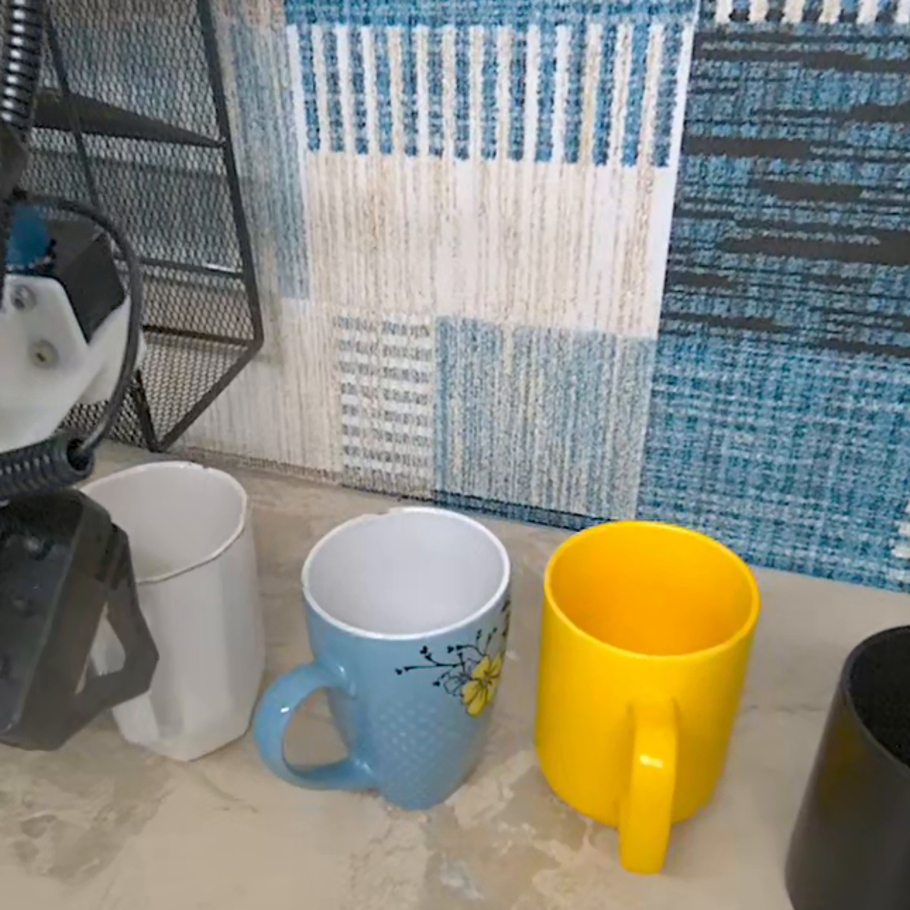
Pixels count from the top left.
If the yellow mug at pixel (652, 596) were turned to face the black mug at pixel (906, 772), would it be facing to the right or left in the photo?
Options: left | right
right
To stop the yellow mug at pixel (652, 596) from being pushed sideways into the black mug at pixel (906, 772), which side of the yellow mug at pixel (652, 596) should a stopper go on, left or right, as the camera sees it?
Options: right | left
right
